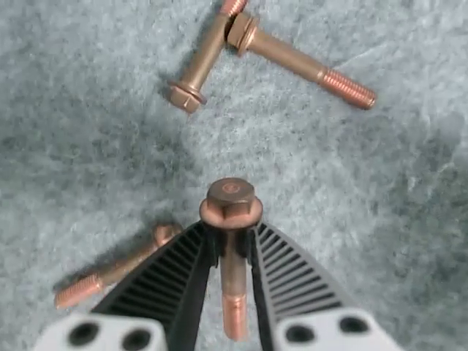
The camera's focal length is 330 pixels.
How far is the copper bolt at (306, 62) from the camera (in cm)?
15.4
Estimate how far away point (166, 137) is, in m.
0.16
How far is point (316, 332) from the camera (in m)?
0.07
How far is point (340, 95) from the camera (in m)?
0.16
